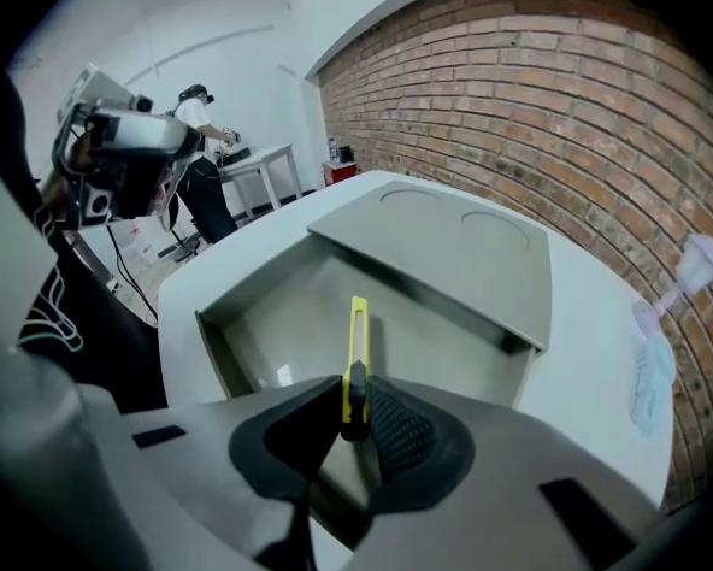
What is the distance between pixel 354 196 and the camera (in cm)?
35.0

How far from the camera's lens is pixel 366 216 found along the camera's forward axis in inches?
7.52

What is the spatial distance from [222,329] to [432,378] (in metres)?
0.20

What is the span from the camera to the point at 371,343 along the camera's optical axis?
143 millimetres

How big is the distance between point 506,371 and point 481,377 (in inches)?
0.89

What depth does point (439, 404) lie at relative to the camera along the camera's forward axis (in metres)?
0.07

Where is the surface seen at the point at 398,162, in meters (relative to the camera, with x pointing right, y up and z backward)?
(0.224, 0.669, -0.853)

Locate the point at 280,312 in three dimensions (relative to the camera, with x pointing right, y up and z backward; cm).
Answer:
(-7.6, -2.7, -17.1)

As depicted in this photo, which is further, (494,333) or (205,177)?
(205,177)

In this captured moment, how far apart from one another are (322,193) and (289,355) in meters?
0.36

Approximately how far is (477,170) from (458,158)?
97 millimetres

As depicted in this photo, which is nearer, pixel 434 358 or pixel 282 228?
pixel 434 358

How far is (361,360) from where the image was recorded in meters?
0.11

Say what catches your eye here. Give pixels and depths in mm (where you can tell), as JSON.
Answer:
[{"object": "smooth white worktop", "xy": [588, 321]}, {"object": "flat lid", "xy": [446, 255], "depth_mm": 138}, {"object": "open box", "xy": [221, 347], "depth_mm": 132}]

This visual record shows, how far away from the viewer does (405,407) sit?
0.225 ft

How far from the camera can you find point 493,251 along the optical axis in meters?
0.14

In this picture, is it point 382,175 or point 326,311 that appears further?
point 382,175

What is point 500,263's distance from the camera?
12.7cm
